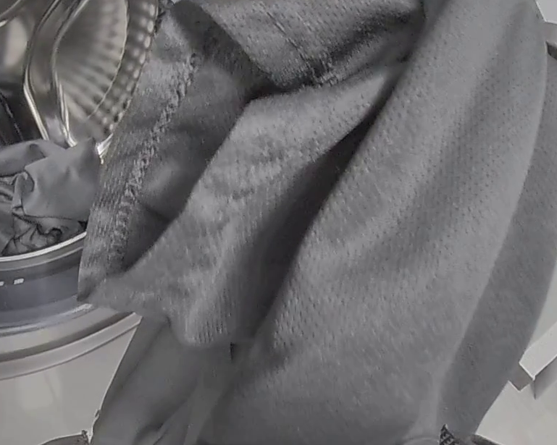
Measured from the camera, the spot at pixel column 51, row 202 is 13 inches away.
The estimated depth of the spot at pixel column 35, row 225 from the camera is 14 inches.
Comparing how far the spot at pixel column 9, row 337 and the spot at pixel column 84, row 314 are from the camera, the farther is the spot at pixel column 84, row 314.
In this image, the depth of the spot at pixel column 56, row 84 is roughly 18 inches.
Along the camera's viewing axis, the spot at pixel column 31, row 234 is 14 inches out.
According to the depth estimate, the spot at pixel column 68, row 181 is 14 inches from the camera.
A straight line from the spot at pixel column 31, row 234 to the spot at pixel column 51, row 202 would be 2 inches long.
